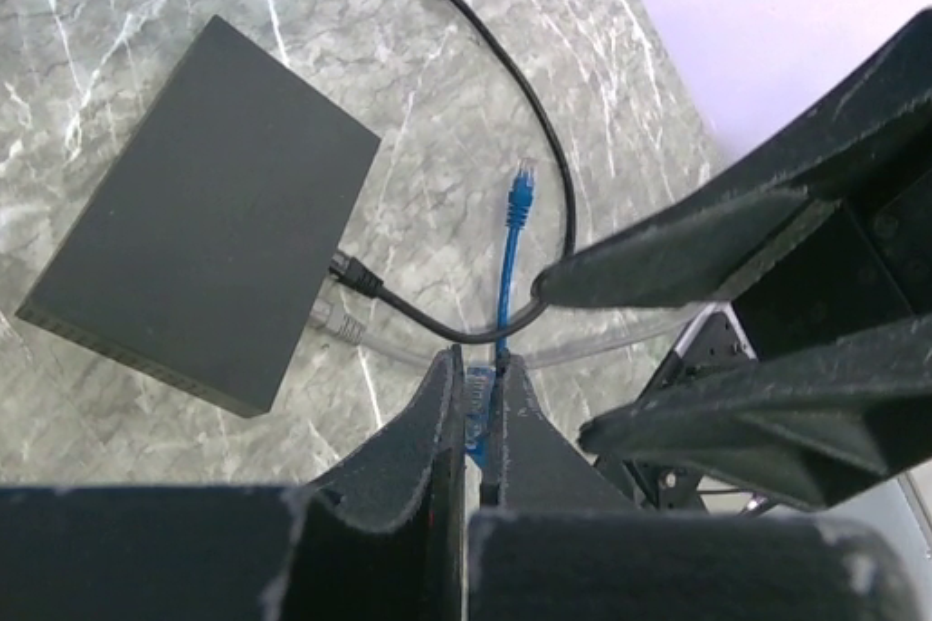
**Question:** Guess how far the small black box is from the lens. Measure in cm. Number only.
**Answer:** 29.2

**Question:** How wide is the small black box where the fingers would close on it? Measure in cm. Number only.
**Answer:** 9.8

